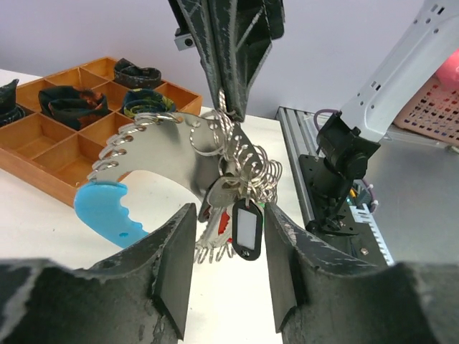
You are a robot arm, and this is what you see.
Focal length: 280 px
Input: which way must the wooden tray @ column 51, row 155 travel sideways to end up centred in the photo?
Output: right
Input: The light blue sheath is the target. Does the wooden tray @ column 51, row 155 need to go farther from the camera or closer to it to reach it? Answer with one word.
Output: closer
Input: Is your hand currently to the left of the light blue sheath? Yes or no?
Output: no
